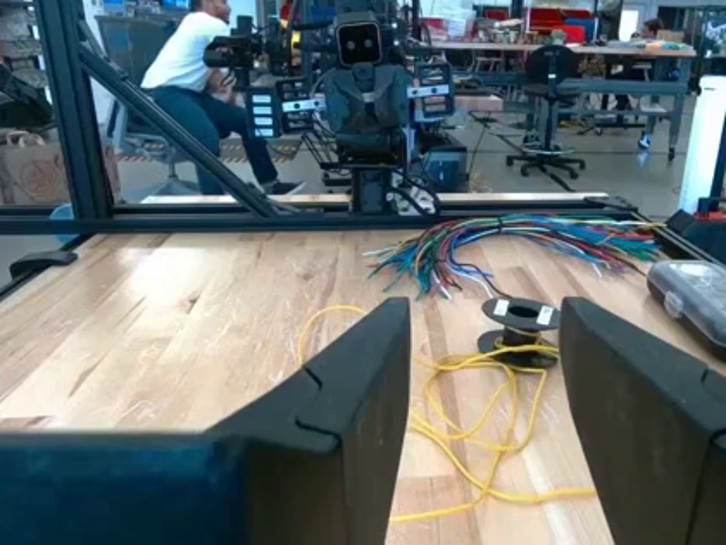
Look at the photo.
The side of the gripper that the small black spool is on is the right.
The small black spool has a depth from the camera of 45.2 centimetres.
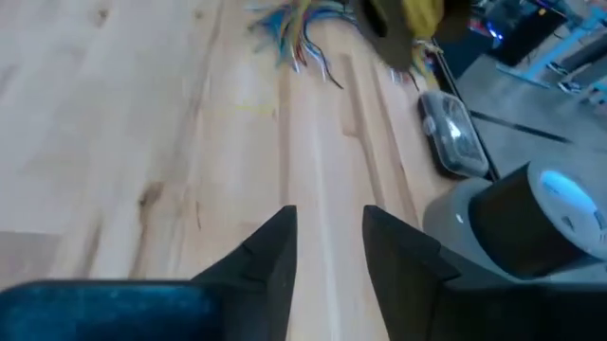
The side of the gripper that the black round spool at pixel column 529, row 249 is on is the right.
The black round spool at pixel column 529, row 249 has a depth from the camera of 27.5 centimetres.
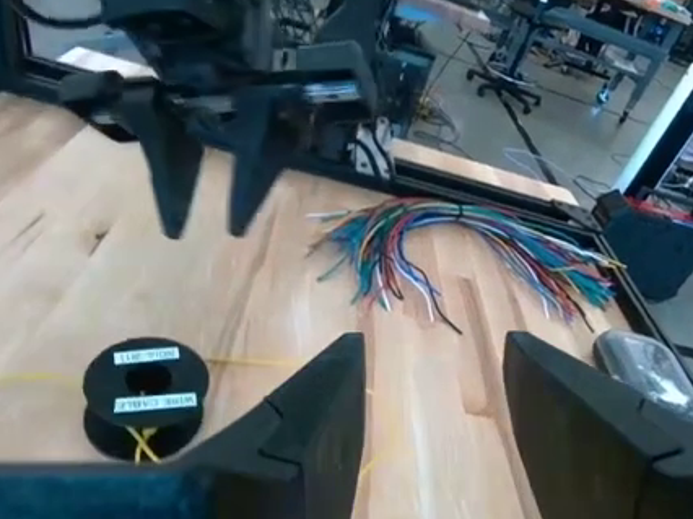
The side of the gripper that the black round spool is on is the left.
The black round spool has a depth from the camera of 30.6 centimetres.
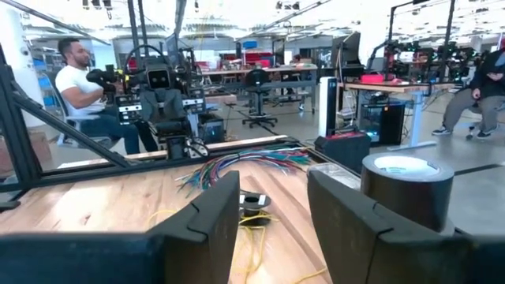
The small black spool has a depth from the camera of 44.7 centimetres.
